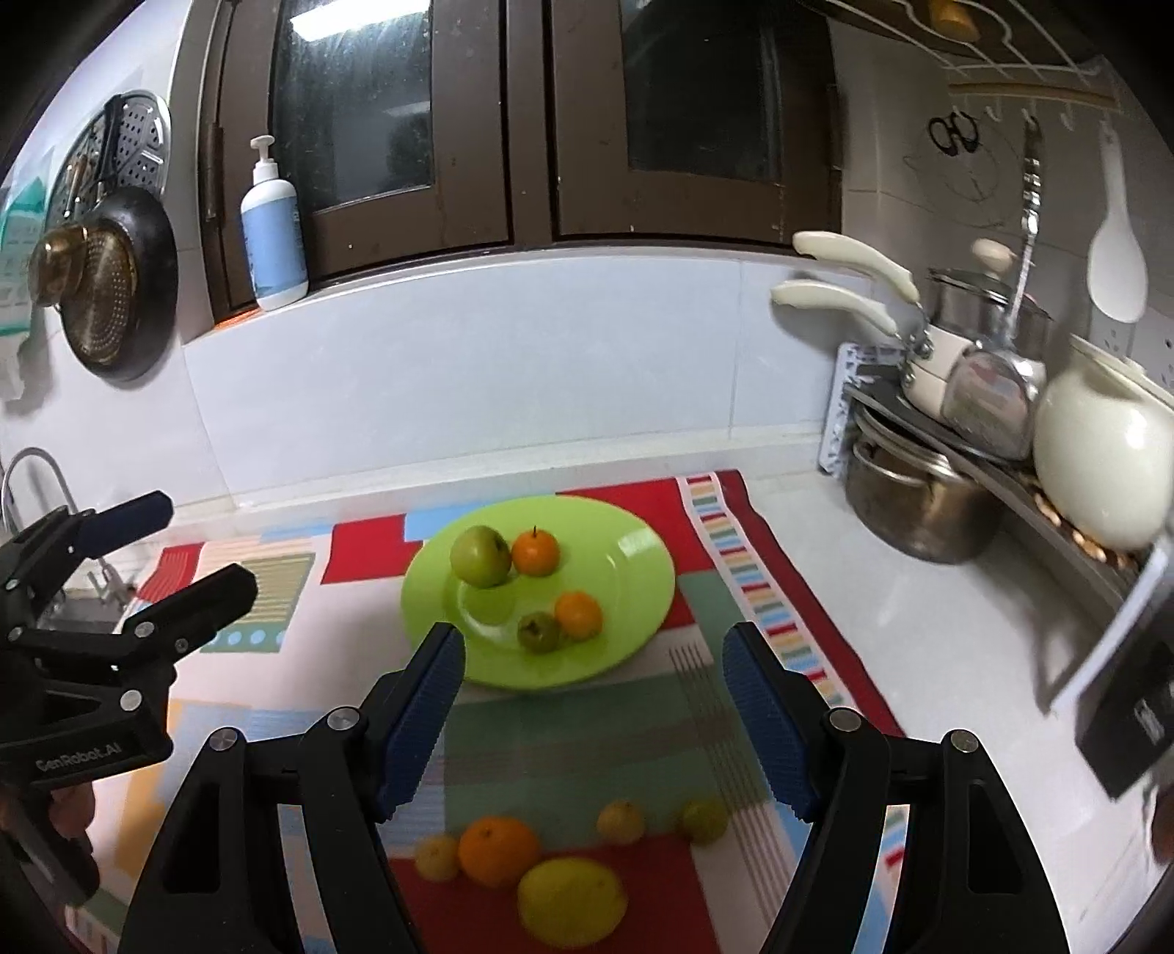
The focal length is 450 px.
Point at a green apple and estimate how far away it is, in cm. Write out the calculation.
Pixel: (478, 555)
Edges: (480, 525), (480, 588)
Size in pixels = 588 − 525 = 63 px
Actual size ≈ 5.0 cm
Distance from the camera = focal length × actual size ÷ size in pixels = 450 × 5.0 ÷ 63 = 35.7 cm
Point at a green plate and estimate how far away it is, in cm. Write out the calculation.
Pixel: (613, 558)
Edges: (405, 620), (672, 564)
Size in pixels = √((672 − 405)² + (620 − 564)²) = 273 px
Actual size ≈ 21.6 cm
Distance from the camera = focal length × actual size ÷ size in pixels = 450 × 21.6 ÷ 273 = 35.6 cm
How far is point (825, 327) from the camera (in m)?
0.435
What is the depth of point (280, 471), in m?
0.413
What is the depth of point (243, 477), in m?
0.404
